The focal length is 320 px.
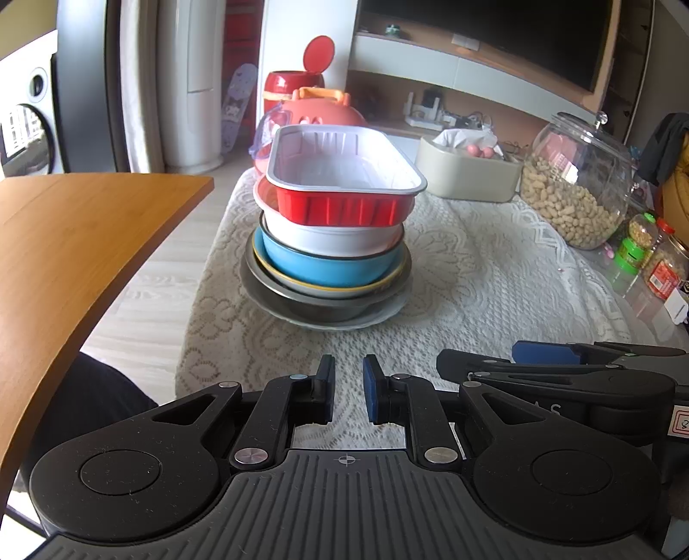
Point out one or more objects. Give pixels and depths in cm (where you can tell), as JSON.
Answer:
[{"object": "beige box", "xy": [469, 172], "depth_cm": 57.3}, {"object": "wooden table", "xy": [78, 241], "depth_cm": 21.6}, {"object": "dark metal plate", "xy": [287, 312], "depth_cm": 28.0}, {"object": "white bowl", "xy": [332, 237], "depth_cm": 24.5}, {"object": "peanut jar", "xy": [576, 185], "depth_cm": 50.8}, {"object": "red foil tray", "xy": [344, 181]}]

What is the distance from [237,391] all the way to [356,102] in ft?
6.14

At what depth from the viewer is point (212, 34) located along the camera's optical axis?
42.53 inches

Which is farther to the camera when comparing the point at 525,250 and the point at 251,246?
the point at 525,250

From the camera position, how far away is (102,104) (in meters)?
0.93

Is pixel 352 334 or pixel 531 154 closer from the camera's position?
pixel 352 334

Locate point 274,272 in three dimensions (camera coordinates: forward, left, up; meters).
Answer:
(0.272, 0.060, 0.010)

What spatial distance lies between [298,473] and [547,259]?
0.58 m

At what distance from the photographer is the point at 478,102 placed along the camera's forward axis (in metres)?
1.76

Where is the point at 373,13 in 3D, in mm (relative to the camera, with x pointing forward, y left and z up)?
(1220, -146, 1399)

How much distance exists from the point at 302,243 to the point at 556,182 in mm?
573

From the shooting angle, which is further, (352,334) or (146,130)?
(146,130)

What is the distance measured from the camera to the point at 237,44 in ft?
4.47

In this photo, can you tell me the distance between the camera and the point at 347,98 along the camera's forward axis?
1.694 feet

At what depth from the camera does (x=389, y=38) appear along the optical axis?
1267mm

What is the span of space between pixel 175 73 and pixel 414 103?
1403 mm

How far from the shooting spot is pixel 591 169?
0.48 meters

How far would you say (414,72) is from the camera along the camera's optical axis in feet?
4.57
